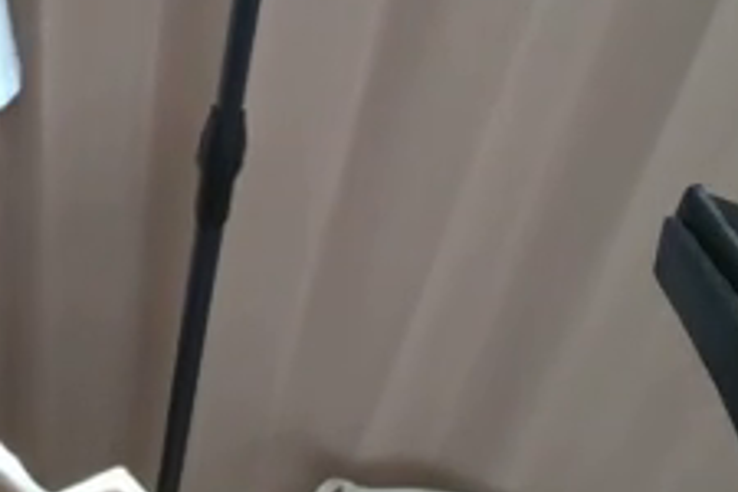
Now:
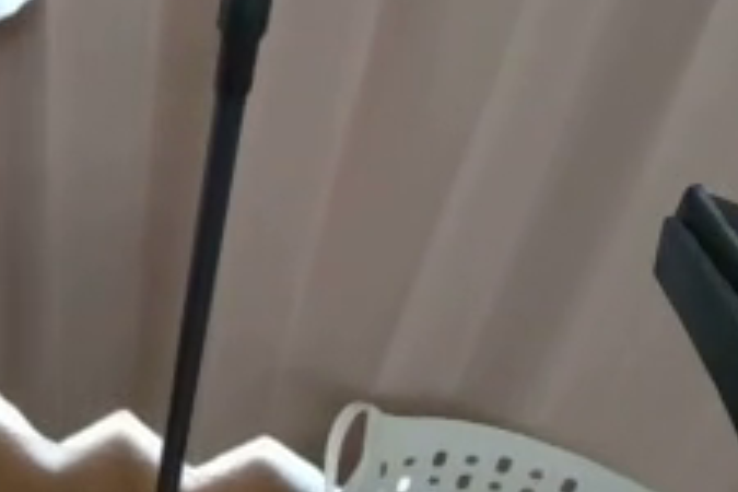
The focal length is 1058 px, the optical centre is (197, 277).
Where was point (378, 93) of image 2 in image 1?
[355, 188]
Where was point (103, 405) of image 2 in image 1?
[99, 460]
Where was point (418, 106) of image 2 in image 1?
[391, 201]
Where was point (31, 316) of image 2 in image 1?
[29, 381]
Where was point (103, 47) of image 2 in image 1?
[98, 141]
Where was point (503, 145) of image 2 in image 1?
[471, 237]
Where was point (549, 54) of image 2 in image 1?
[512, 158]
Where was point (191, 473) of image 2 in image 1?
out of view
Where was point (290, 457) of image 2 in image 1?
out of view
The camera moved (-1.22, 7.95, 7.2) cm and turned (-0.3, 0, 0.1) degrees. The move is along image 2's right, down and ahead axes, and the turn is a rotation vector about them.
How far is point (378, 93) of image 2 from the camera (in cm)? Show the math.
In image 1: (355, 188)
Lens distortion: small
With the camera's turn undone = (355, 188) rotated by (0.3, 0, -0.1) degrees = (355, 182)
Shift in y = 182 − 93 = 89 px
Pixels from centre = 182 − 277 = -95 px
Depth = (focal length × move down − pixels from centre × move ahead) ÷ shift = (1058 × 7.95 − (-95) × 7.2) ÷ 89 = (8411.1 − (-684)) ÷ 89 = 9095.1 ÷ 89 = 102.2 cm
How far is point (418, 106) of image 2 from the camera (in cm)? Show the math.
In image 1: (391, 201)
Lens distortion: small
With the camera's turn undone = (391, 201) rotated by (0.3, 0, -0.1) degrees = (391, 195)
Shift in y = 195 − 106 = 89 px
Pixels from centre = 195 − 277 = -82 px
Depth = (focal length × move down − pixels from centre × move ahead) ÷ shift = (1058 × 7.95 − (-82) × 7.2) ÷ 89 = (8411.1 − (-590.4)) ÷ 89 = 9001.5 ÷ 89 = 101.1 cm
